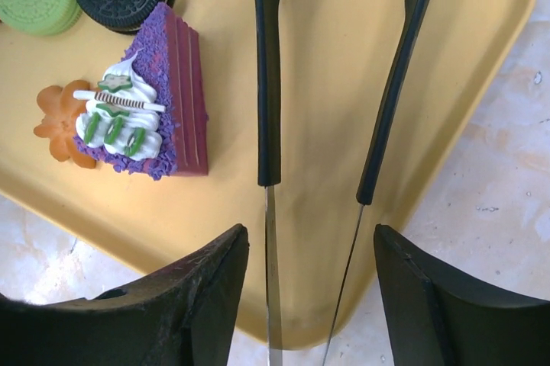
Question for the scene: gripper goes 1 inch ahead in its facing direction — is the purple cake slice still beyond it? Reply YES or NO.
YES
Tell me whether the purple cake slice is left or right of the end effector.
Left, as far as I can tell.
Do you know how far the fingertips are from the orange flower cookie in inches? No need to be exact.
That's about 5 inches.
